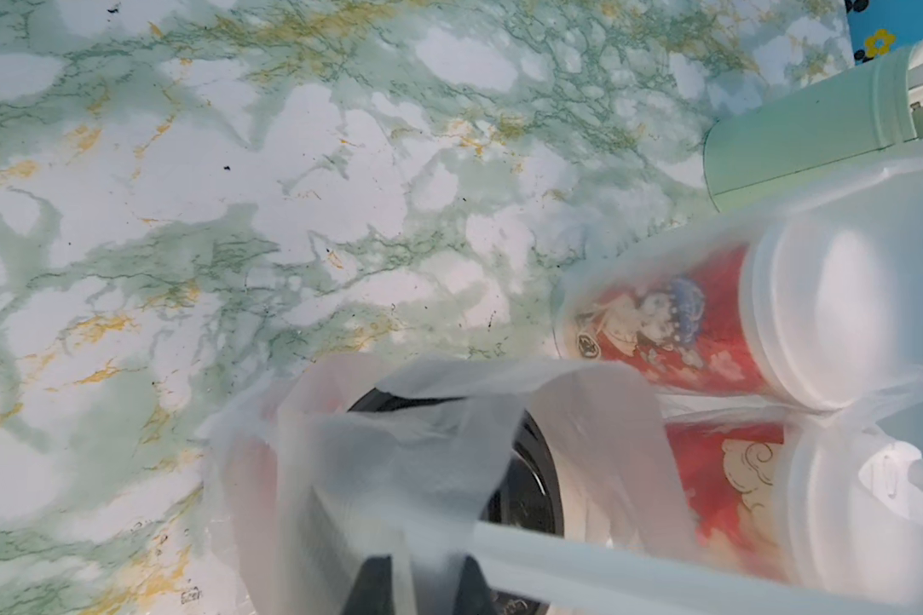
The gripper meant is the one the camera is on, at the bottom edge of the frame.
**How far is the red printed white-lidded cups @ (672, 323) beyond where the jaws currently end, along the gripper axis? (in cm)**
21.8

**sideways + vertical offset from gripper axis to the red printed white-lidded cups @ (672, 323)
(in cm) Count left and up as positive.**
-15.3, -8.9

